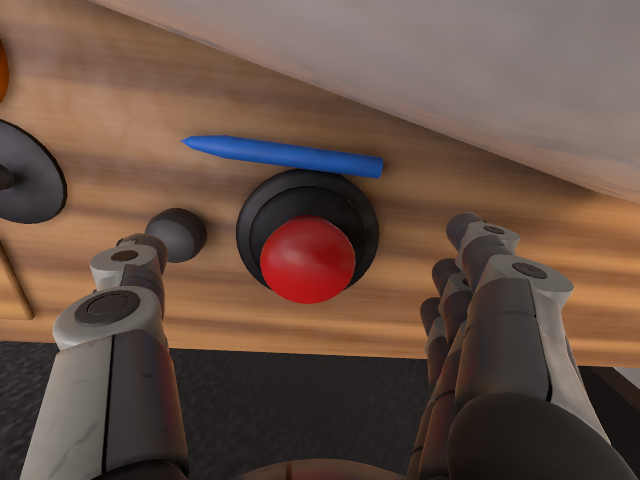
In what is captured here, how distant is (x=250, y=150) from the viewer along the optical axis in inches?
8.05

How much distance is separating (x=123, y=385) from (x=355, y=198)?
0.655 feet

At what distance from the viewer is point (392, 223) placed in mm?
255

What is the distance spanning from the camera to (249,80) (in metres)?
0.20

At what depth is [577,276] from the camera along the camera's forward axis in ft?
0.95

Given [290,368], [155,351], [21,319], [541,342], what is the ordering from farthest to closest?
[290,368] > [21,319] > [155,351] > [541,342]

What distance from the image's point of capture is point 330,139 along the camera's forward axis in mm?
220

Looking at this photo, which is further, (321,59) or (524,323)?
(321,59)

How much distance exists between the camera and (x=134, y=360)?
7.3 centimetres

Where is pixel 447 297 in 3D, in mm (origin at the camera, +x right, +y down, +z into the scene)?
(65, 29, 133)

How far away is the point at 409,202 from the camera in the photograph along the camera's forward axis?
9.69 inches

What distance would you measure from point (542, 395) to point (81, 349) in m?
0.11

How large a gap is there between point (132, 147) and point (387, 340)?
0.33 meters

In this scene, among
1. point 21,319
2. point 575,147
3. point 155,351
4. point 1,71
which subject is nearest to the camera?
point 155,351

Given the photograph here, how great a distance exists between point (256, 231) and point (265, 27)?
0.535 feet

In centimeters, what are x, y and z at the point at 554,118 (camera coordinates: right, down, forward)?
(7.0, -3.6, 7.7)

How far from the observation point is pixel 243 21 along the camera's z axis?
91 millimetres

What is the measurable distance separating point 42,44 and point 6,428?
0.84 metres

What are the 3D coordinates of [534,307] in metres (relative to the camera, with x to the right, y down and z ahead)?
(0.054, 0.017, 0.065)

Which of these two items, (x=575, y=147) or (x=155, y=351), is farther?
(x=575, y=147)

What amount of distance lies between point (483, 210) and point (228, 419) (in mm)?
719

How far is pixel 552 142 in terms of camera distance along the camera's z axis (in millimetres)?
109

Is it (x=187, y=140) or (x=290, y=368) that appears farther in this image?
(x=290, y=368)
